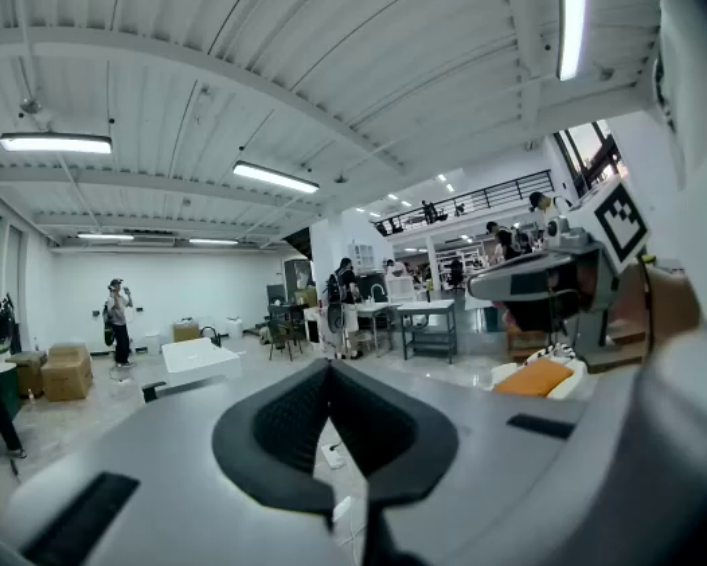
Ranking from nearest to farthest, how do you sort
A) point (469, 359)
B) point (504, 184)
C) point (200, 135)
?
point (200, 135) → point (469, 359) → point (504, 184)

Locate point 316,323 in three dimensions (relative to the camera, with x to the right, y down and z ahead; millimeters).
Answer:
(-721, 810, 3975)

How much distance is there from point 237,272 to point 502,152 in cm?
698.5

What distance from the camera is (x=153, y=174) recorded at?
68.64 inches

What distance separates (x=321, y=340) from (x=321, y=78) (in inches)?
153.69

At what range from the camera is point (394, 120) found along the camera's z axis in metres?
1.928

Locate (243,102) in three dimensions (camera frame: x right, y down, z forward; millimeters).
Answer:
(-963, -1634, 1261)

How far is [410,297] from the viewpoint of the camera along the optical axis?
3603mm

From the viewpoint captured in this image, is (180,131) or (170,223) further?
(170,223)

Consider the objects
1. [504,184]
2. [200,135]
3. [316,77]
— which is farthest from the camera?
[504,184]

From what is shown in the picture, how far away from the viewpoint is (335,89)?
4.503 ft

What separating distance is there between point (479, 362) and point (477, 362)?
21 millimetres

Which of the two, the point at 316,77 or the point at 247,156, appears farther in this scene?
the point at 247,156

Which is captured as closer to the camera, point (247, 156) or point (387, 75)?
point (387, 75)

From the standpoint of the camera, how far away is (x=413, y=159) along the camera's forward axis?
289.0 cm

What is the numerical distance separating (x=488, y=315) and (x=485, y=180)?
726.2cm

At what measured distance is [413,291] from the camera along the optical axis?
353.9 cm

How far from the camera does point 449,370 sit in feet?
8.234

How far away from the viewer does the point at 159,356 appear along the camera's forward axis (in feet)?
11.425

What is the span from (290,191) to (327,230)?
1.265 meters

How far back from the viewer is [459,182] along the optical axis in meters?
7.931

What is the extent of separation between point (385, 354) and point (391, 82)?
3.740 meters

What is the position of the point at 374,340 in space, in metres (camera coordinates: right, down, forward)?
(0.403, 1.103, 3.864)
